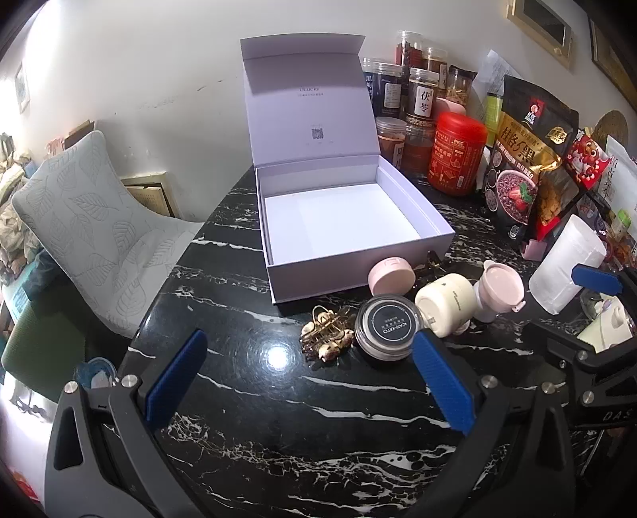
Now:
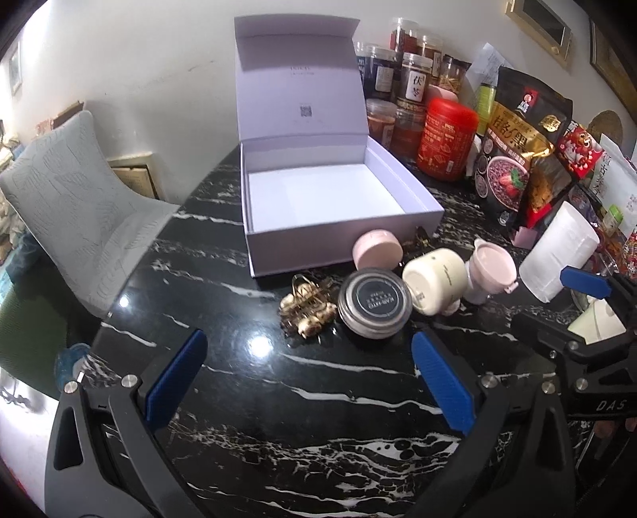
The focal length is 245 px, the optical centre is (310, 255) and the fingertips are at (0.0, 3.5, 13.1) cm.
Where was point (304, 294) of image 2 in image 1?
[324, 322]
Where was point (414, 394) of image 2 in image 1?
[425, 410]
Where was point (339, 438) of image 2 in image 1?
[356, 451]
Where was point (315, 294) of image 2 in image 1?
[333, 322]
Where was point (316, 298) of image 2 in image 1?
[334, 326]
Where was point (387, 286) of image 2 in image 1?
[400, 311]
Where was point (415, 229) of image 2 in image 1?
[427, 253]
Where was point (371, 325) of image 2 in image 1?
[386, 349]
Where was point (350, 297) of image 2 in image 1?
[366, 323]
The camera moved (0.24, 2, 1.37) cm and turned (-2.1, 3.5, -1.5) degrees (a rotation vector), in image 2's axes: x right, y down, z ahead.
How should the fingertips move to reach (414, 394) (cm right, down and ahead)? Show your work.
In image 1: (425, 410)
Lens distortion: too large to triangulate
Estimated depth ≈ 17.2 cm
Right of the camera ≈ 8.9 cm
Down from the camera ≈ 11.9 cm
From the fingertips = (right, down, depth) - fingertips = (8.9, 11.9, 17.2) - (0.0, 3.5, 13.1) = (8.9, 8.4, 4.1) cm
Between the fingers? no
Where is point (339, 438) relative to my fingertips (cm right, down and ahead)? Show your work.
In image 1: (356, 451)
Lens distortion: too large to triangulate
Estimated depth ≈ 15.0 cm
Right of the camera ≈ 2.2 cm
Down from the camera ≈ 14.1 cm
From the fingertips = (right, down, depth) - fingertips = (2.2, 14.1, 15.0) - (0.0, 3.5, 13.1) = (2.2, 10.6, 1.9) cm
Between the fingers? no
